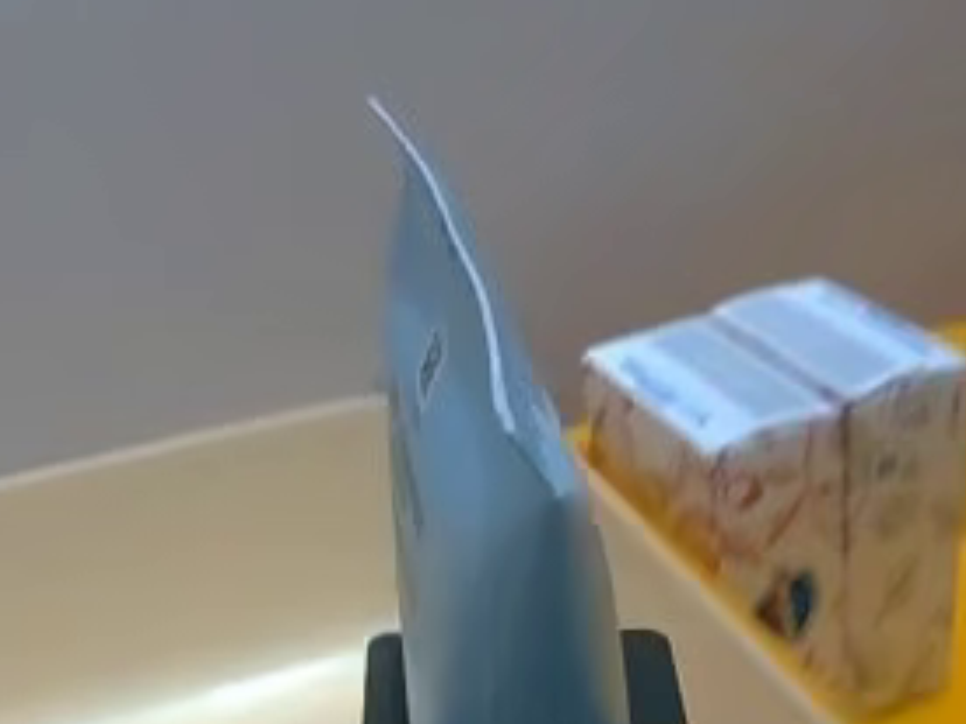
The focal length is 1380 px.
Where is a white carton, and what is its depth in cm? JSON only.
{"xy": [890, 375], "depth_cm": 31.4}
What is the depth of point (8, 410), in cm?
35.9
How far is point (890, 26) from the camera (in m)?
0.39
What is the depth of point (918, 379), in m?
0.32
